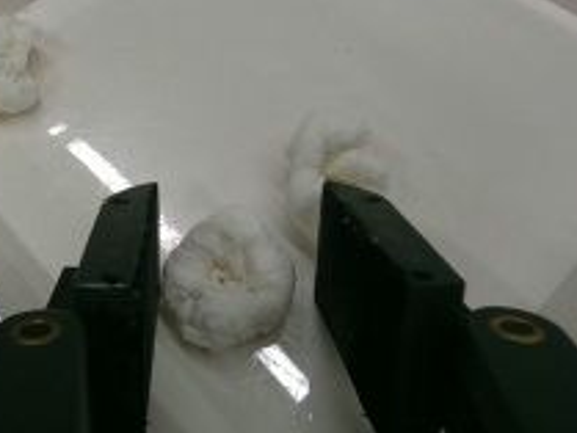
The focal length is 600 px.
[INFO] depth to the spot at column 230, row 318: 101 mm
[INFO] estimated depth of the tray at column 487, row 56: 145 mm
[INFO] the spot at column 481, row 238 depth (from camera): 122 mm
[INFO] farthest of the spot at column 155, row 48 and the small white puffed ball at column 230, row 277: The spot at column 155, row 48
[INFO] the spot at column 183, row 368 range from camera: 106 mm
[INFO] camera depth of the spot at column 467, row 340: 68 mm
